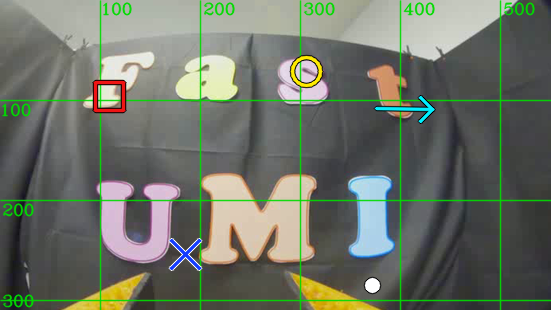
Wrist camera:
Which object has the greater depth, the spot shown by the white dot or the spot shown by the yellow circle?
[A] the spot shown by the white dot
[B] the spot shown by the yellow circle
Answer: B
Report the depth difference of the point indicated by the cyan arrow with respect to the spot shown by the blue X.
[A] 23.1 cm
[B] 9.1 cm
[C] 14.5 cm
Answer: A
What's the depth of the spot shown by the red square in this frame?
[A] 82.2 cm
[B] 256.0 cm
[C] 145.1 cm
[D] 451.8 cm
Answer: A
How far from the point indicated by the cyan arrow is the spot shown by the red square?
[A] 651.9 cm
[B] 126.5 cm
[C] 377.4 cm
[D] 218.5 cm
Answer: B
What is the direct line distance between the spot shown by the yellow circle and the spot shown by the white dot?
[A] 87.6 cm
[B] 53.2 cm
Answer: A
